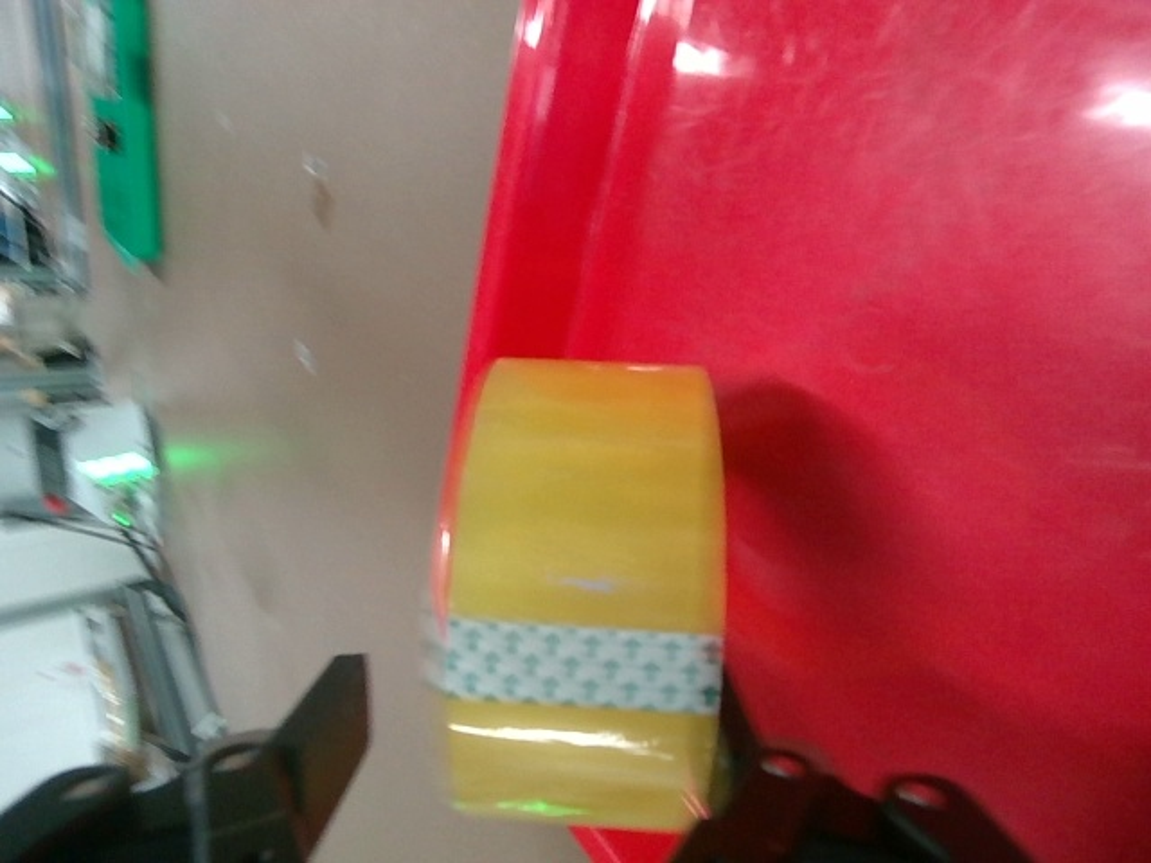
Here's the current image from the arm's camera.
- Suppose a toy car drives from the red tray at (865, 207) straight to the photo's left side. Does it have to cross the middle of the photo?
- yes
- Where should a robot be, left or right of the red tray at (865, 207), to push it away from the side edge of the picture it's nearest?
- right
